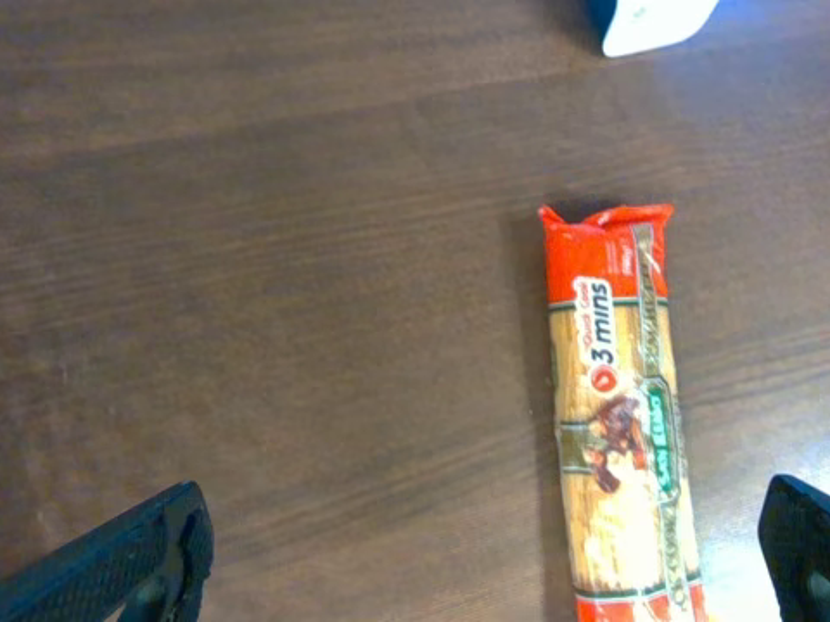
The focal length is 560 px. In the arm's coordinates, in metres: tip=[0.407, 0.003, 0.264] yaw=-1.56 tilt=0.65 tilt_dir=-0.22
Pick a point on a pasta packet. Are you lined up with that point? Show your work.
Pasta packet: pixel (619, 437)
Going straight down, the gripper lands at: (413, 437)
Offset right in the picture ~ 0.127 m
Offset up in the picture ~ 0.002 m
Picture right, in the arm's axes = (cos(yaw), sin(yaw)) = (cos(-1.56), sin(-1.56)) = (0.011, -1.000)
Picture up, in the arm's axes = (-sin(yaw), cos(yaw)) = (1.000, 0.011)
Move = offset right * picture right + offset up * picture up = 0.127 * (0.011, -1.000) + 0.002 * (1.000, 0.011) = (0.003, -0.127) m
New position = tip + move = (0.407, 0.003) + (0.003, -0.127) = (0.410, -0.124) m
Length of the move = sqrt(0.003**2 + (-0.127)**2) = 0.127 m
Lined up (within 0.02 m)? 0.127 >= 0.02, so no
